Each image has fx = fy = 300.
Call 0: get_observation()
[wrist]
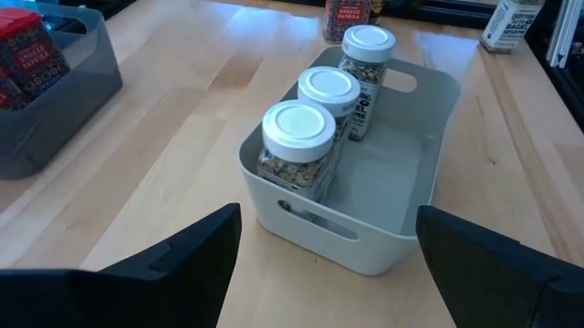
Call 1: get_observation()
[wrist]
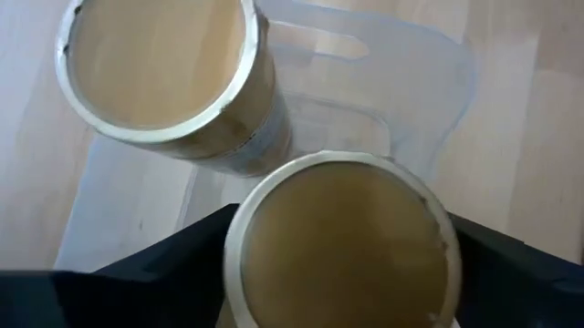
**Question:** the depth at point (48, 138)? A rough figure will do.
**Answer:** Around 205 millimetres

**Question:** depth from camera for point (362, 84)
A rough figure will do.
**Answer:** Around 195 millimetres

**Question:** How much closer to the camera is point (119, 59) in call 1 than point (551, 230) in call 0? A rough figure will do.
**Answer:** 185 millimetres

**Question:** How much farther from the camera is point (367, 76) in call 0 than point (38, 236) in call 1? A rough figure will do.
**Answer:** 63 millimetres

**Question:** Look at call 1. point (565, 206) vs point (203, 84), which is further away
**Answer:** Point (565, 206)

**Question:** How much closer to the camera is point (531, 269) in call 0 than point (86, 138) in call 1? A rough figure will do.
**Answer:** 142 millimetres

